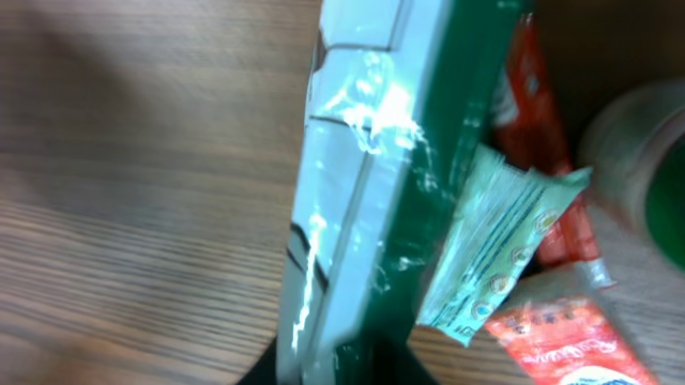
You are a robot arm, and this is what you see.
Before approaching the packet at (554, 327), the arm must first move 0.096 metres to the right and 0.047 metres down.
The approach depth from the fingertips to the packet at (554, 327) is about 0.043 metres.
